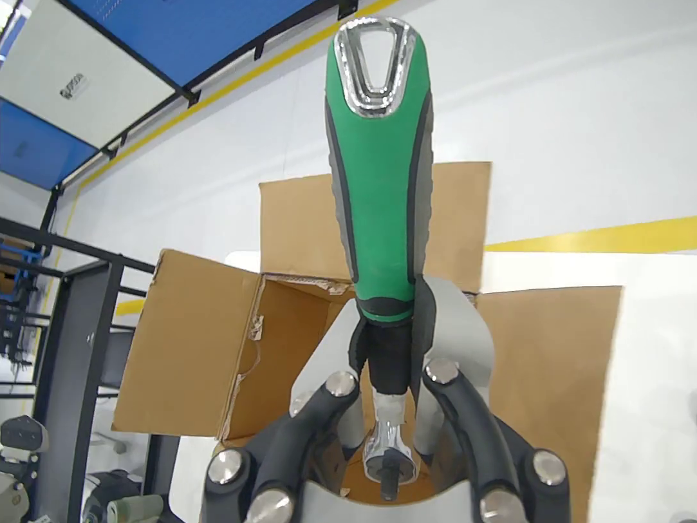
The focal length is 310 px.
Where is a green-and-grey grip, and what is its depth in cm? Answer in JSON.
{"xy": [380, 130], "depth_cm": 7.4}
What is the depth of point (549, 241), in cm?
98.3
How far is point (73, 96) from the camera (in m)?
2.249
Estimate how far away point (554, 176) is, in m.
1.027
